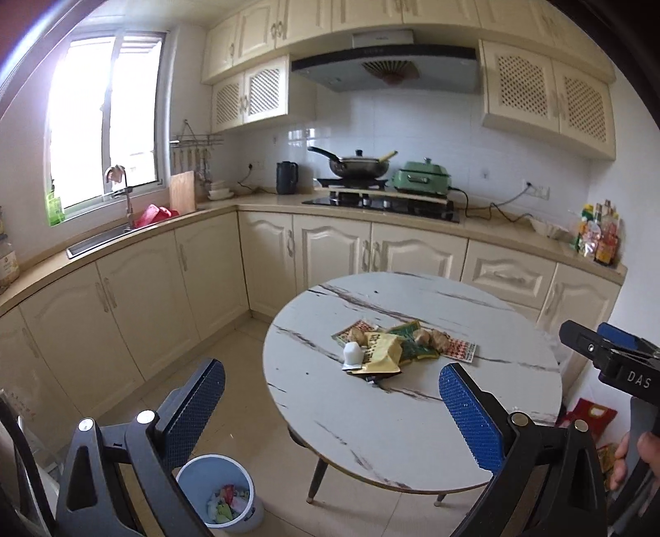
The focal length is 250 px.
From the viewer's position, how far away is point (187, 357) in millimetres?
1393

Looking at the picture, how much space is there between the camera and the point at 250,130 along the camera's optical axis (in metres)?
1.859

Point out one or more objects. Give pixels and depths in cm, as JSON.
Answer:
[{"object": "pale blue plastic bin", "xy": [219, 496], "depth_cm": 69.8}]

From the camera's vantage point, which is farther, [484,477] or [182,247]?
[182,247]

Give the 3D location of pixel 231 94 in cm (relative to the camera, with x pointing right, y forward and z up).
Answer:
(-78.1, 152.6, 149.3)

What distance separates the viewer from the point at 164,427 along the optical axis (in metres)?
0.062

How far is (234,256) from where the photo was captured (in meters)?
1.597

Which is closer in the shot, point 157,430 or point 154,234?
point 157,430

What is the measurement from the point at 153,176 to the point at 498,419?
2.222 meters

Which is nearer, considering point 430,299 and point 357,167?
point 430,299

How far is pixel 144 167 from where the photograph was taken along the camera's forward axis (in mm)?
1443

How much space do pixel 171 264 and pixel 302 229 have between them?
715 millimetres

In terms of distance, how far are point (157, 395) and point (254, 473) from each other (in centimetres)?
72.3

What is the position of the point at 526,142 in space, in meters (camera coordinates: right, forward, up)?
(1.156, 1.100, 0.885)

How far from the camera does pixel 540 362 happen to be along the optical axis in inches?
14.38

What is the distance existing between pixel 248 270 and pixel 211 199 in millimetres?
657

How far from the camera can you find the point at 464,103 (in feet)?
3.881

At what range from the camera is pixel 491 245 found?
957 millimetres
